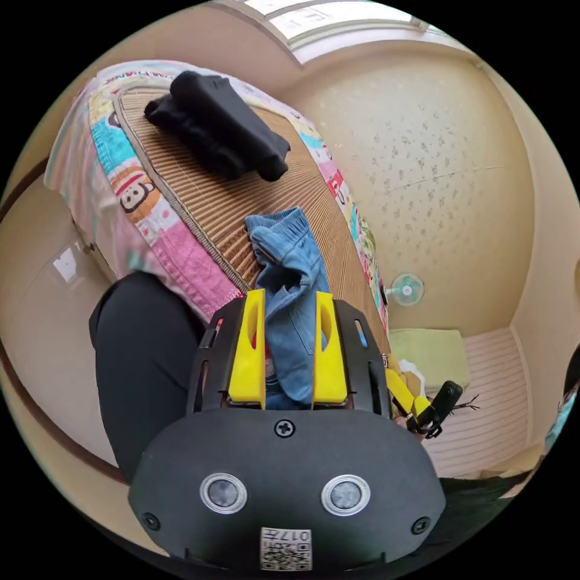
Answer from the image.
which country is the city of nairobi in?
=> kenya
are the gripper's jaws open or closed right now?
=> they're open
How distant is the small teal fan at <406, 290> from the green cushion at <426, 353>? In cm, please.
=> 106.2 cm.
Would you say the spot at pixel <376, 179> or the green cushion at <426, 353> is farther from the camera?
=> The green cushion at <426, 353>.
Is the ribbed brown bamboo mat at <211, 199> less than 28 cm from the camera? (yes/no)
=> Yes.
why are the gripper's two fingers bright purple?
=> they're actually yellow
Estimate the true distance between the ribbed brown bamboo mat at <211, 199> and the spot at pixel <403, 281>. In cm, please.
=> 169.7 cm.
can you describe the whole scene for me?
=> it's a fisheye view of a bedroom, with a gripper reaching over a bed that has a brown ribbed mat and a colorful cartoon-print sheet. a dark piece of clothing and some blue denim are lying on the mat. there's patterned wallpaper on the wall and a small fan in the background.
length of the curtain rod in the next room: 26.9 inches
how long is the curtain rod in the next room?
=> the curtain rod in the next room is 26.9 inches long.
